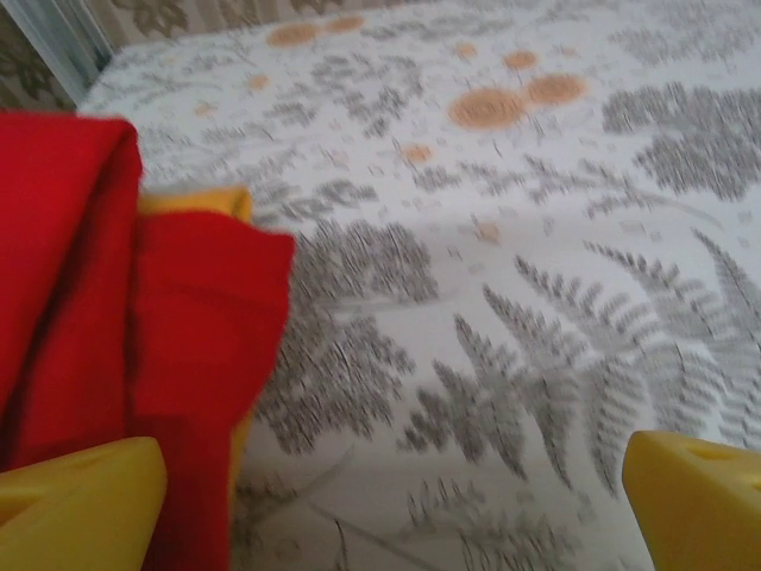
<question>Measure how far the red cloth at column 181, row 294 is from the gripper's fingertips.
[a] 22.9 centimeters [b] 12.8 centimeters [c] 7.2 centimeters [d] 40.9 centimeters</question>
<answer>c</answer>
